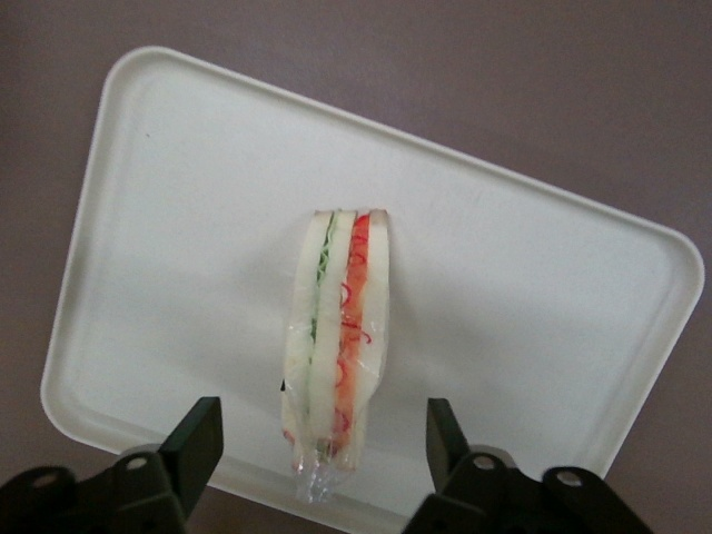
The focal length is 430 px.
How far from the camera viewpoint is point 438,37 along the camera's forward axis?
24.8 centimetres

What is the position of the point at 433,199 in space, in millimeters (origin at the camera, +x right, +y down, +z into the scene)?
(45, -45, 264)

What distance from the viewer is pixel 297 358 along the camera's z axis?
205 millimetres

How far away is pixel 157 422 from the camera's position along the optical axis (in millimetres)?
303

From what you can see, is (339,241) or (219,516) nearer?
(339,241)

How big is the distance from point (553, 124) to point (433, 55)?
0.08 metres

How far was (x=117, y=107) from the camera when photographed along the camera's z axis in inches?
10.29

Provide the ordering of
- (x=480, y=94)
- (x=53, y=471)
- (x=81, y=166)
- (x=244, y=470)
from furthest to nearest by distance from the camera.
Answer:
(x=244, y=470) → (x=81, y=166) → (x=480, y=94) → (x=53, y=471)

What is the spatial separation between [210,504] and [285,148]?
0.26 m

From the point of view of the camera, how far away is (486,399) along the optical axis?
0.938 ft

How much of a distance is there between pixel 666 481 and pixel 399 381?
194mm

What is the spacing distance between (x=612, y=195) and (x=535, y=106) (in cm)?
7.1

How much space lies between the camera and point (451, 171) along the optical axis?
261 millimetres

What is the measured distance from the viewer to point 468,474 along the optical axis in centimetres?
10.5

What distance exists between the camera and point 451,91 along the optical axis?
253mm

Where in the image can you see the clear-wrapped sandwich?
[335,334]

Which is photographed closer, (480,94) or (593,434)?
(480,94)

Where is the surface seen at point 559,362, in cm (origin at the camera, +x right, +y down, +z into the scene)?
(13.0, 5.8, 27.9)
